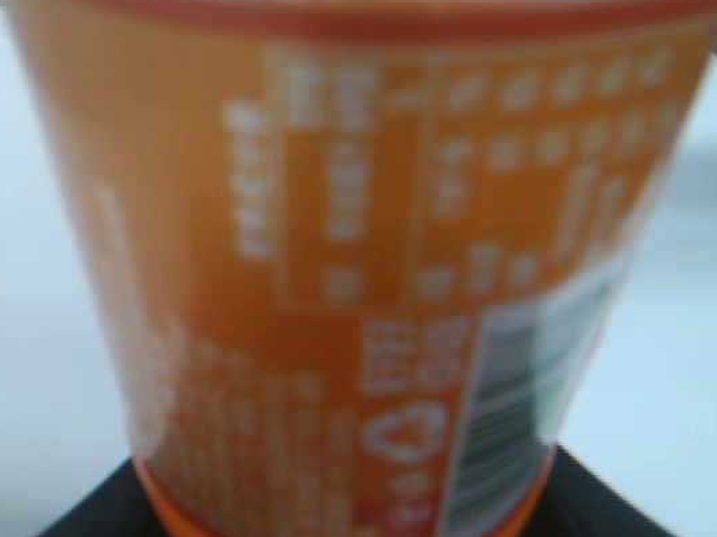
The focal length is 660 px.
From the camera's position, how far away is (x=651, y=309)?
0.260 metres

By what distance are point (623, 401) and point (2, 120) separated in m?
0.331

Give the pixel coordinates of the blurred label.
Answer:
[358, 257]

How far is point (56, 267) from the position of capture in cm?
26.5

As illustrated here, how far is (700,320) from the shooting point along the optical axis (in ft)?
0.844

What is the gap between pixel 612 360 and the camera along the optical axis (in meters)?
0.239

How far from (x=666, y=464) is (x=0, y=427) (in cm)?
20.6

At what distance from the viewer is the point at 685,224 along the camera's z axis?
0.999 ft

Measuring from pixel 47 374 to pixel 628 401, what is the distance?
0.195 meters

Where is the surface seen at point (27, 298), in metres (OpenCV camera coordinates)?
(-0.127, 0.012, 0.251)

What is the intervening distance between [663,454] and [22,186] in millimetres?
285

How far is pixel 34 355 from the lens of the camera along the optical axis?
230mm

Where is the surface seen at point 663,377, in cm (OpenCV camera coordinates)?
(10.4, 3.7, 23.4)

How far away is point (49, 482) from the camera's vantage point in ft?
0.635

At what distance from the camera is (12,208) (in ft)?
0.964
